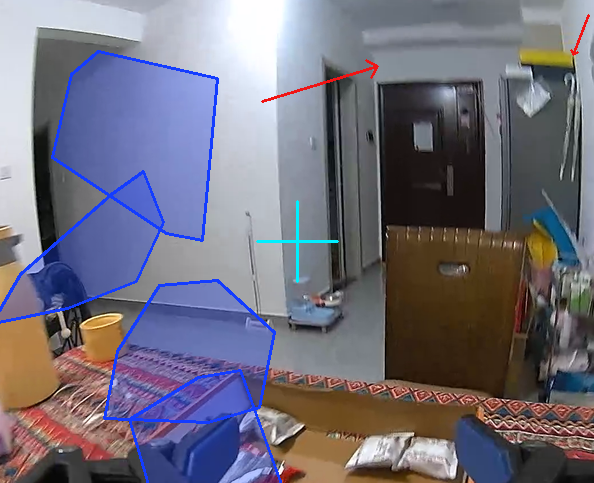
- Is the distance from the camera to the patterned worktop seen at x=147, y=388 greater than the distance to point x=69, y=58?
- no
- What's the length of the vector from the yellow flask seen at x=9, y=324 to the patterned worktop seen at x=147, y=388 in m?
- 0.28 m
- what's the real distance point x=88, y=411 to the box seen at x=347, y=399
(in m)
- 0.42 m
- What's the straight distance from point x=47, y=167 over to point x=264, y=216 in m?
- 2.91 m
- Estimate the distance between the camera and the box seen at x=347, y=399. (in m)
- 0.49 m
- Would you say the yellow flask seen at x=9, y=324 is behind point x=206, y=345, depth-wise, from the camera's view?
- no
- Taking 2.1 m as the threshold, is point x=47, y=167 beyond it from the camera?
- yes
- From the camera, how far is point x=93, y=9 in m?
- 2.82 m
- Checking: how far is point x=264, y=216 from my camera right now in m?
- 2.98 m
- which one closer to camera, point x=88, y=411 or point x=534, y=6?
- point x=88, y=411
